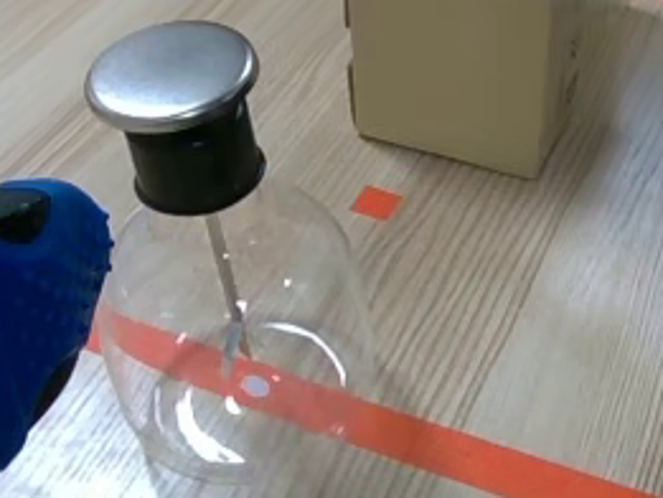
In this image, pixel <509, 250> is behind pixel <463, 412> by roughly 6.0 centimeters.
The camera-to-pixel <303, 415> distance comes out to 35.8 centimeters.
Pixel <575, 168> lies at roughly 47.8 centimeters from the camera.
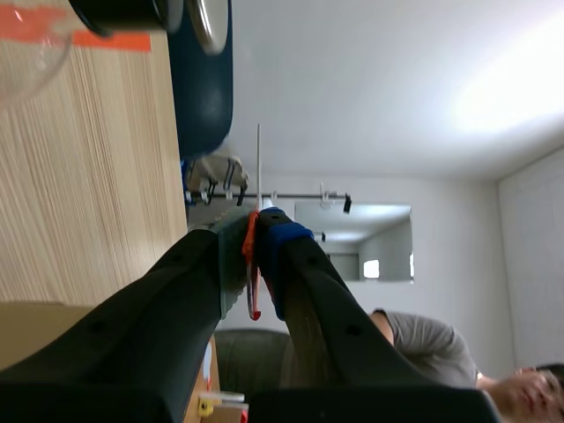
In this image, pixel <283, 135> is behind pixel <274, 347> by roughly 91.3 centimeters.
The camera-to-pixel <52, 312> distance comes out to 19.8 centimeters.
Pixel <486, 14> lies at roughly 113.5 centimeters from the camera.
